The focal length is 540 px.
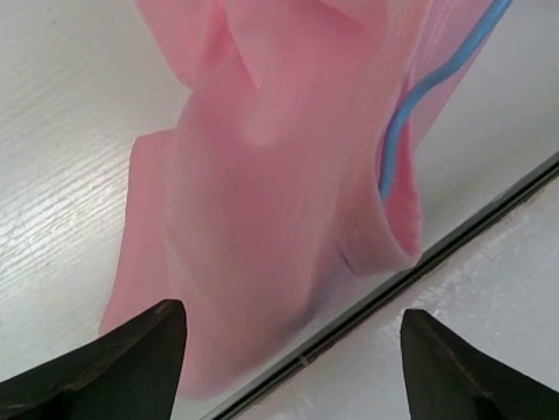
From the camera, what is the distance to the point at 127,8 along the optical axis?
0.350 metres

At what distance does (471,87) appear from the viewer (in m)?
0.393

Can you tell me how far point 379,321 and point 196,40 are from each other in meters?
0.224

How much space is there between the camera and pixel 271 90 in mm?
335

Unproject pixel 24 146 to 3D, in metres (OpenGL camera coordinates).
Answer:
(-0.154, 0.038, -0.340)

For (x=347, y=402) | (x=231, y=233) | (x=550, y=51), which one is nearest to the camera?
(x=231, y=233)

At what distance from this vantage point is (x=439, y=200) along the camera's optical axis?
392 millimetres

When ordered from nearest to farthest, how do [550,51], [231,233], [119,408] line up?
[119,408] → [231,233] → [550,51]

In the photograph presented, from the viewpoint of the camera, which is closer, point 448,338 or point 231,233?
point 448,338

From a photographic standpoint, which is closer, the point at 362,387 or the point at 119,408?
the point at 119,408

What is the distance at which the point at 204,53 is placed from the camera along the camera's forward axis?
1.167ft

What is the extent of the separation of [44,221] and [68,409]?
287 mm

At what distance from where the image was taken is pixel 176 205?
0.346m

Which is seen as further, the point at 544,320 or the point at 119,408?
the point at 544,320

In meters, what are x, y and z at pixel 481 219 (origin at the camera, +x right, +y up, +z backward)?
(0.151, -0.007, -0.398)

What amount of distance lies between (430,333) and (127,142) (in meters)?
0.279

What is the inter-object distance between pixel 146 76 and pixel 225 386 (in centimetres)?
20.8

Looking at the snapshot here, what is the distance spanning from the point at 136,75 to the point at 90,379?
0.954ft

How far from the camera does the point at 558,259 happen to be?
15.97 inches

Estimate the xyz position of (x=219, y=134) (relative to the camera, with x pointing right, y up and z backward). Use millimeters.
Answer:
(-37, 47, -345)

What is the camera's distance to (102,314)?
350 millimetres

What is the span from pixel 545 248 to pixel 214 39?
0.938 ft

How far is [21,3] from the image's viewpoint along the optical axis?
1.112 feet
